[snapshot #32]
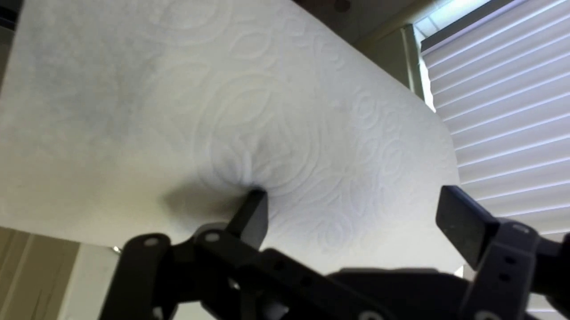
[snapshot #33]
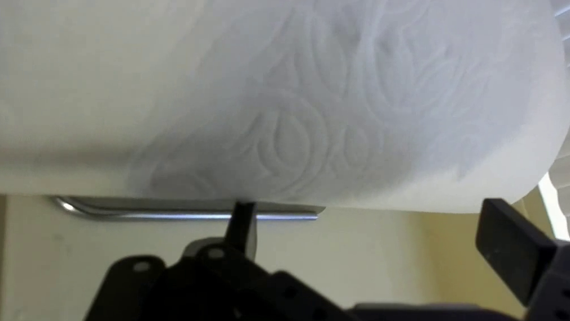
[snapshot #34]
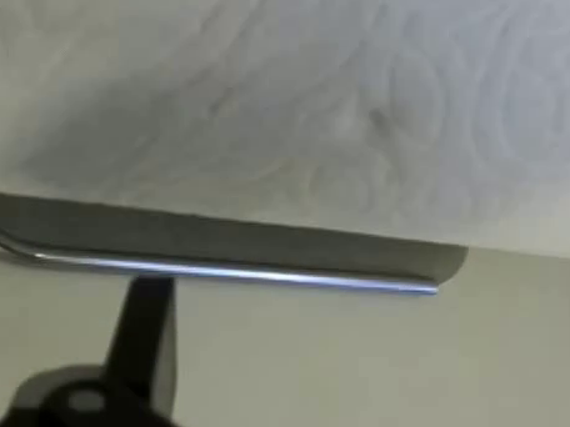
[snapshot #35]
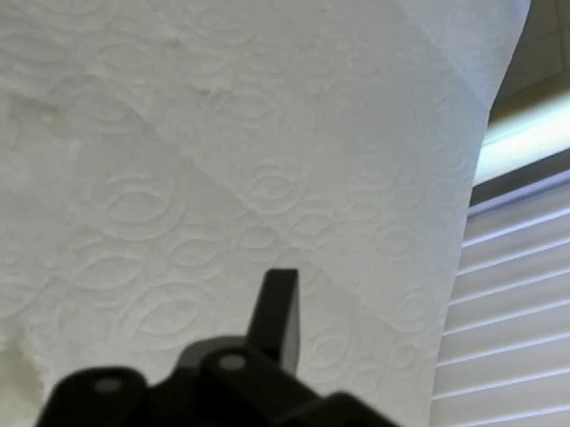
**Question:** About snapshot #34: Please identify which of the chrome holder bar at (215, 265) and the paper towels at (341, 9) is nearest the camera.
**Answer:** Going with the paper towels.

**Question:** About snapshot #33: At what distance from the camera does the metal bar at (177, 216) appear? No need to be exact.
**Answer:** Depth: 8 inches.

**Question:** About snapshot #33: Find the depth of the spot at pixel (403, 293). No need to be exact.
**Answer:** Around 12 inches.

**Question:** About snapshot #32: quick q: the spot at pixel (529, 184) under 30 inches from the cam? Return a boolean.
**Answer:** True

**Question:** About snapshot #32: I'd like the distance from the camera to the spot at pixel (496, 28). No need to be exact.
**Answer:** 15 inches from the camera.

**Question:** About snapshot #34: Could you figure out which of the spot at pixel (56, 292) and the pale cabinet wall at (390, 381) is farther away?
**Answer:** The pale cabinet wall at (390, 381) is the farther one.

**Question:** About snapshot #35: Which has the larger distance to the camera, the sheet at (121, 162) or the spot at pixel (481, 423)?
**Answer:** The more distant is the spot at pixel (481, 423).

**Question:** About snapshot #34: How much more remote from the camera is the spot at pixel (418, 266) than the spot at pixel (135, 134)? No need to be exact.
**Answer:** 5 inches farther.

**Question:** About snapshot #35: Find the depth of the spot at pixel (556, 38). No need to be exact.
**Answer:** I'd estimate 20 inches.

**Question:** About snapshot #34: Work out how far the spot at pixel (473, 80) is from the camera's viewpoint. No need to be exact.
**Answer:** About 7 inches from the camera.

